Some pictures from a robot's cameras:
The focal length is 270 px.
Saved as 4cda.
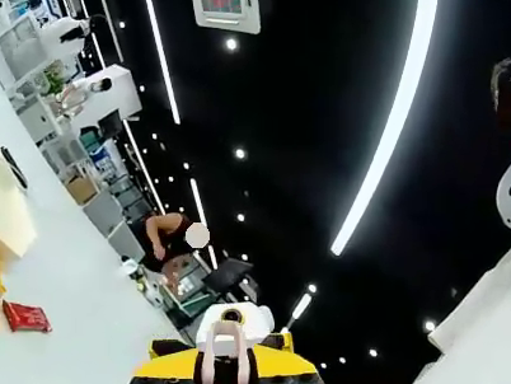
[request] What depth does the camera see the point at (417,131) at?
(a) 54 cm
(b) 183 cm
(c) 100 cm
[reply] b
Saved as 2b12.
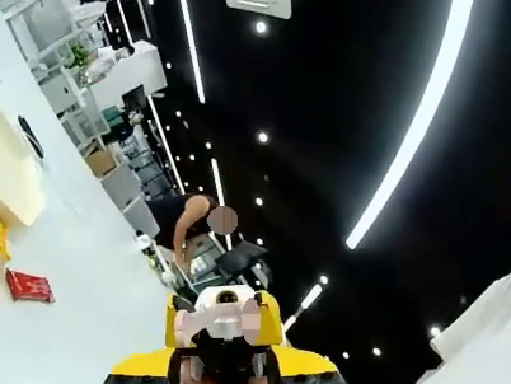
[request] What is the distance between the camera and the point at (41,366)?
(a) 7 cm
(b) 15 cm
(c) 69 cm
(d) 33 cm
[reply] b
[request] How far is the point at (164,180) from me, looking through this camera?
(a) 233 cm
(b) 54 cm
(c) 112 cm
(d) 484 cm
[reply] d
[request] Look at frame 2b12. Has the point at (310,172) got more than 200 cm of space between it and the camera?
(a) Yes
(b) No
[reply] a
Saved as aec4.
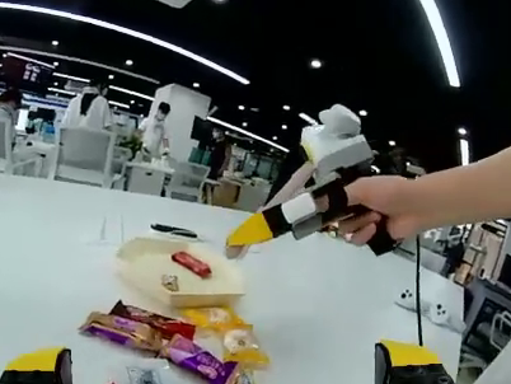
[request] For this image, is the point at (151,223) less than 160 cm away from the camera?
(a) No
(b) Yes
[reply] b
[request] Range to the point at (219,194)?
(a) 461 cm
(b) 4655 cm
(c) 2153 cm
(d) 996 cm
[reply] a
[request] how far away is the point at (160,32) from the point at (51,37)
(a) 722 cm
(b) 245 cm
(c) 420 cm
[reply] b
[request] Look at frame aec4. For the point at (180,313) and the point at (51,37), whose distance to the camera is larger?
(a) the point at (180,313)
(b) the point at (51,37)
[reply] b
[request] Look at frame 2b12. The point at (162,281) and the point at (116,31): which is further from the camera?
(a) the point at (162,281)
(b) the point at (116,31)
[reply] b
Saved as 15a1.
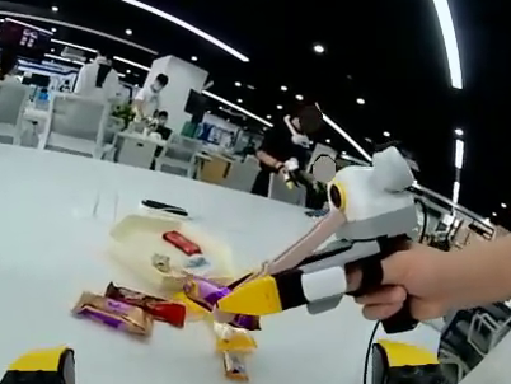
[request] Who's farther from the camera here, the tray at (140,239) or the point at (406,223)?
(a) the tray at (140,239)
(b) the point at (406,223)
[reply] a
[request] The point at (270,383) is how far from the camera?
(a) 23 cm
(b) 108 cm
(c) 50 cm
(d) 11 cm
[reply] a
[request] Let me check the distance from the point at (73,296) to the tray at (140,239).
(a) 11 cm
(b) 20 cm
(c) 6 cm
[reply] b
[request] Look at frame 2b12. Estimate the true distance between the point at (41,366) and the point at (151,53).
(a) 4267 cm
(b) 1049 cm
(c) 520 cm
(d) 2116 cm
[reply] c
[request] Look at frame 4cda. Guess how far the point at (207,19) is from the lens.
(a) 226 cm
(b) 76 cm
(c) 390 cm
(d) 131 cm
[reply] a
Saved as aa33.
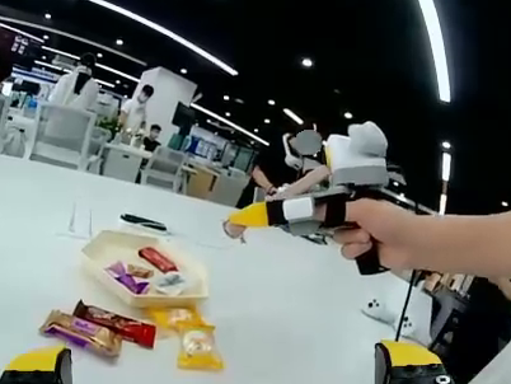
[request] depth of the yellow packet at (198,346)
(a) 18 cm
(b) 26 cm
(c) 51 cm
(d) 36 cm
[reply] b
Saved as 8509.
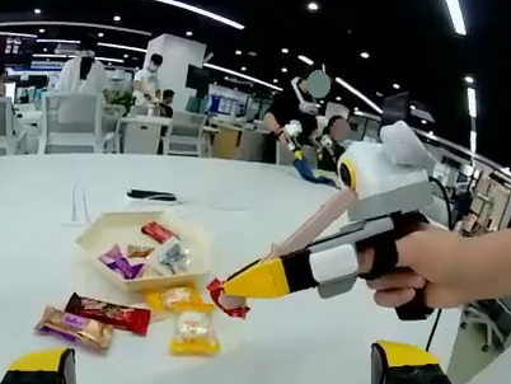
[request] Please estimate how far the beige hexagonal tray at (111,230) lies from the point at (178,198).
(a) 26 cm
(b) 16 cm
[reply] a
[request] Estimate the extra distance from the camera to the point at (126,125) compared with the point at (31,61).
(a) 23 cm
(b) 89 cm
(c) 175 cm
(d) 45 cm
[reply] b
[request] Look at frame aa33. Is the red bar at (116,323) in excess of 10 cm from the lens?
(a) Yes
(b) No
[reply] a
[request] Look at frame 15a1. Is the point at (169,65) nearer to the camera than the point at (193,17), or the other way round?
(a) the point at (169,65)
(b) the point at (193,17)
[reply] b
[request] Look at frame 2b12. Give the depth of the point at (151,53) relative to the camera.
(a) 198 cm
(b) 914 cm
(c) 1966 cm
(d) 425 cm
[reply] d
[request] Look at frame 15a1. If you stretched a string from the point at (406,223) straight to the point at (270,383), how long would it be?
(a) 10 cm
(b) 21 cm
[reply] b
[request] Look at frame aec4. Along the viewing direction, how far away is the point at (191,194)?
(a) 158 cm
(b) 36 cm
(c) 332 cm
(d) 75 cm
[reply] c
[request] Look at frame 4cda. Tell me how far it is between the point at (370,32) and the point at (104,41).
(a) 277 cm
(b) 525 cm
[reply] b
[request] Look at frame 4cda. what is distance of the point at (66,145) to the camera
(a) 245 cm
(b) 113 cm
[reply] a
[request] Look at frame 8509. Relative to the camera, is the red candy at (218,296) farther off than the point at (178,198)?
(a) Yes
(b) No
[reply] b
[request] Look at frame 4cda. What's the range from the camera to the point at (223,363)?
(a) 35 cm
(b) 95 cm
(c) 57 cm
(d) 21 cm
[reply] d
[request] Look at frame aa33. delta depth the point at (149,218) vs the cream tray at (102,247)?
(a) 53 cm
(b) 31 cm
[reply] b
